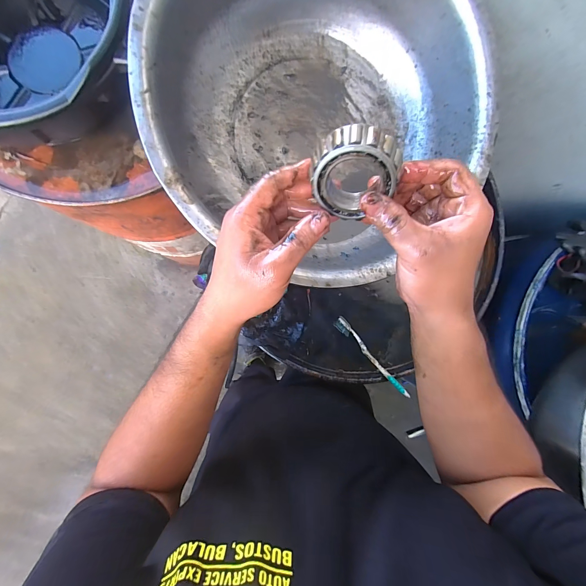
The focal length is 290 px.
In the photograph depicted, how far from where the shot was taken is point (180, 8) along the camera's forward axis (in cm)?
38.9

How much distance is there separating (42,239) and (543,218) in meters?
1.903

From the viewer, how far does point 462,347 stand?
25.1 cm

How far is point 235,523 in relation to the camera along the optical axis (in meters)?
0.212

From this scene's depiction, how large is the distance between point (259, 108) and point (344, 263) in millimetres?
319

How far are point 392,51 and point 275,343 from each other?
0.559 meters

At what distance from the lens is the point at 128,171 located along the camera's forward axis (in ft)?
1.676

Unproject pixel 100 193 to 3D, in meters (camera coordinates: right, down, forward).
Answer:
(-0.337, -0.173, 0.502)

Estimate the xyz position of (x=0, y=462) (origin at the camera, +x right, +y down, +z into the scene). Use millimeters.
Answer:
(-1278, 739, 1256)

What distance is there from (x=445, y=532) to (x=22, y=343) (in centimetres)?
170.7

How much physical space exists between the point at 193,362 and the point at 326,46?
1.953ft

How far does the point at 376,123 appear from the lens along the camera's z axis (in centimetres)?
55.2

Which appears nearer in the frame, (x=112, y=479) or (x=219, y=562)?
(x=219, y=562)

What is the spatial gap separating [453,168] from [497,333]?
511 mm

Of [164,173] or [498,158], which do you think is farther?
[498,158]

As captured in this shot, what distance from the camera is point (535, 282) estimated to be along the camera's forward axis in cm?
55.4

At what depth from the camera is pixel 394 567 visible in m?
0.179

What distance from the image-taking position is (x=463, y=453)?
0.295 metres

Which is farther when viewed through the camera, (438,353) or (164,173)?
(164,173)

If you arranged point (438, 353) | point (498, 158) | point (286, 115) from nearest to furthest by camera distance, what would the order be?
point (438, 353)
point (286, 115)
point (498, 158)

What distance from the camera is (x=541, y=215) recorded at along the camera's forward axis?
755mm

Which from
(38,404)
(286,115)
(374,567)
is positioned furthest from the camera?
(38,404)

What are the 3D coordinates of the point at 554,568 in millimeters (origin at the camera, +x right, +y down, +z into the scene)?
(173, 182, 190)
